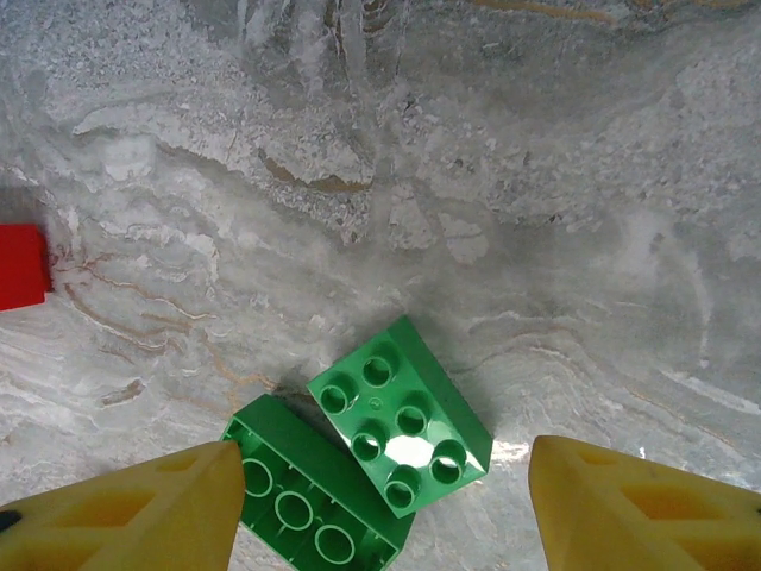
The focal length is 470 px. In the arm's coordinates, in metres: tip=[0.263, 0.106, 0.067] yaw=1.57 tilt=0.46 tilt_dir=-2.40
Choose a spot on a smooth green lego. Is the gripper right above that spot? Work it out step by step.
Smooth green lego: pixel (408, 425)
Where the gripper would land: (426, 403)
Gap right in the image ≈ -0.005 m
Gap up in the image ≈ -0.006 m
Image right, in the arm's axes = (cos(yaw), sin(yaw)) = (cos(1.57), sin(1.57)) = (0.001, 1.000)
Image up, in the arm's axes = (-sin(yaw), cos(yaw)) = (-1.000, 0.001)
Move = gap right × image right + gap up × image up = -0.005 × (0.001, 1.000) + (-0.006) × (-1.000, 0.001) = (0.006, -0.005) m
New position = tip + move = (0.263, 0.106) + (0.006, -0.005) = (0.269, 0.101) m
Length of the move = √(0.006² + (-0.005)²) = 0.008 m
Lined up (within 0.02 m)? 0.008 < 0.02, so yes
